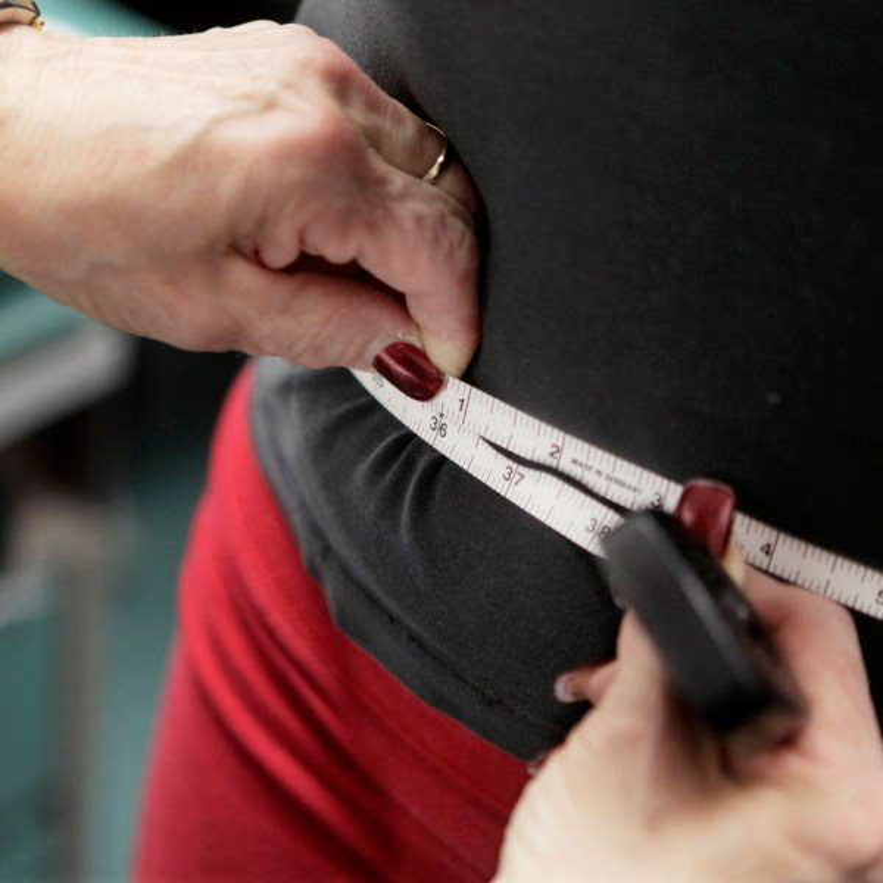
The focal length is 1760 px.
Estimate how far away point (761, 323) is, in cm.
37.1
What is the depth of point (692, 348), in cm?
37.9
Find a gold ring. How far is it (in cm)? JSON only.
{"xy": [439, 159], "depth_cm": 41.6}
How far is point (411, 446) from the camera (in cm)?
43.9
